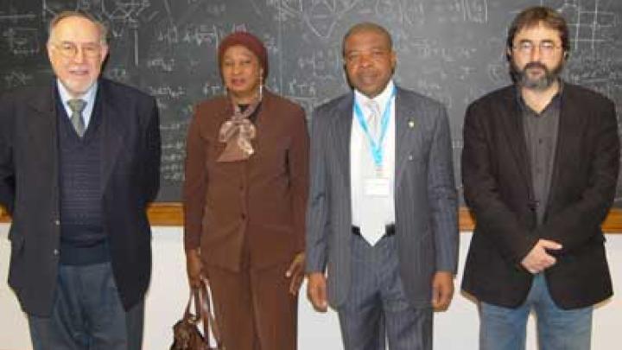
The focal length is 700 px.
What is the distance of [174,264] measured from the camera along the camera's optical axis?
3.97 meters

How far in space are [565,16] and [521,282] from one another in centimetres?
153

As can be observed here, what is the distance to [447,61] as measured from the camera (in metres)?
3.53

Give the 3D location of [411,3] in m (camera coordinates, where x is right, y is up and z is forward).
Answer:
(0.51, 0.87, 3.52)

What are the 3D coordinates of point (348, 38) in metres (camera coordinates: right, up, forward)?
(0.15, 0.54, 2.74)

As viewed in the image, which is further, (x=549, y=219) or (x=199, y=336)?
(x=199, y=336)

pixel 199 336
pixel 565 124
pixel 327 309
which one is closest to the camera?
pixel 565 124

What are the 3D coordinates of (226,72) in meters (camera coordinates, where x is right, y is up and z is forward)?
(-0.36, 0.44, 2.96)

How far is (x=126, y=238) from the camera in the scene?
8.93 ft

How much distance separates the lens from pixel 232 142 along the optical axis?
2.97 meters

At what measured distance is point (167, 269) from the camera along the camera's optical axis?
13.1 feet

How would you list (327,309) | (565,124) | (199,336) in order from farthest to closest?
(327,309), (199,336), (565,124)

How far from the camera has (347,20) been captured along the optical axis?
358 centimetres

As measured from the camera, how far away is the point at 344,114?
2.79 metres

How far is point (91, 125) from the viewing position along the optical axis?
8.70 ft

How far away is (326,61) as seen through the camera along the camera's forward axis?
3625mm

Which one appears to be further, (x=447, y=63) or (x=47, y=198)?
(x=447, y=63)

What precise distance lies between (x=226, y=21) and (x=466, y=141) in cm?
157

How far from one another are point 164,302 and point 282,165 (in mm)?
1494

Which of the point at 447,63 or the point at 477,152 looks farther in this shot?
the point at 447,63

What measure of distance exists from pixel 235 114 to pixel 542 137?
4.16 ft

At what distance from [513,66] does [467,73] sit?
891 mm

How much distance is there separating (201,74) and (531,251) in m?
2.03
